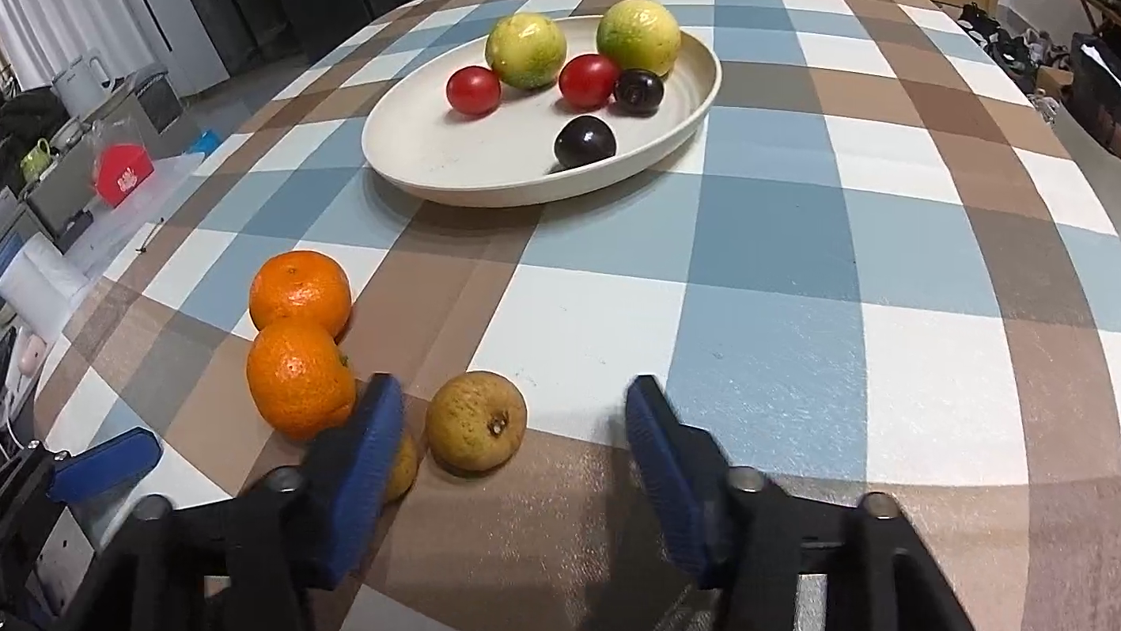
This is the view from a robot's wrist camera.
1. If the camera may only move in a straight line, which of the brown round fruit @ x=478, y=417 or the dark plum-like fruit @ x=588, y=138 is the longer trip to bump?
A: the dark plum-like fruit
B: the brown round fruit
A
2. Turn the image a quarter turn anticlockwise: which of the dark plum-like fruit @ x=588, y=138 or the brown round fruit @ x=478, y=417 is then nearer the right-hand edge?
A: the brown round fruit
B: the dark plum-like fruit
A
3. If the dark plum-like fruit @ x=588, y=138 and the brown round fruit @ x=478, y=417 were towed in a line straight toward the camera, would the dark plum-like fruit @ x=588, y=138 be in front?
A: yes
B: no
B
